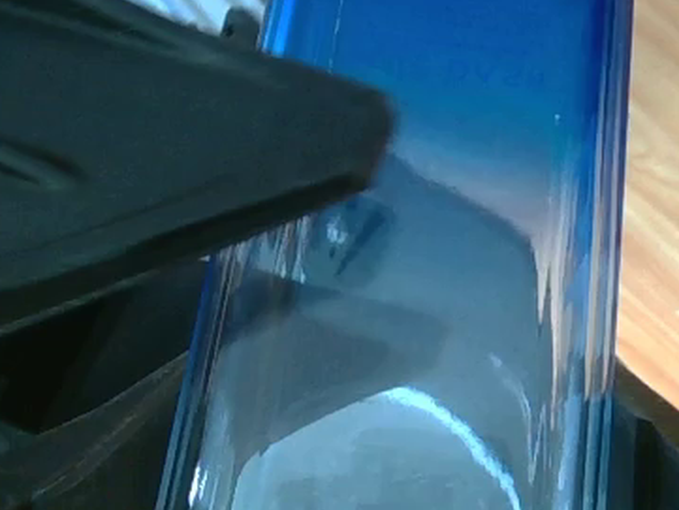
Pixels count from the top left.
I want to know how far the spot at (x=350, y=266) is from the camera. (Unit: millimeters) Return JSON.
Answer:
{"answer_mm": 113}
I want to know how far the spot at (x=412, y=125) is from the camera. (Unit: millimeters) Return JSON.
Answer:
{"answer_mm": 119}
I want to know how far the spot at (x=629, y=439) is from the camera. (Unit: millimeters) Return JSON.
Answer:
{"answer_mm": 99}
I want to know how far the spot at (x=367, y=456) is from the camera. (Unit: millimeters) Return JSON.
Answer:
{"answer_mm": 106}
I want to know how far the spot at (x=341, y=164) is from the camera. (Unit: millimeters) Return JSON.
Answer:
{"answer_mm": 94}
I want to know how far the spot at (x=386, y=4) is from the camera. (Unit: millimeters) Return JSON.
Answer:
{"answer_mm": 125}
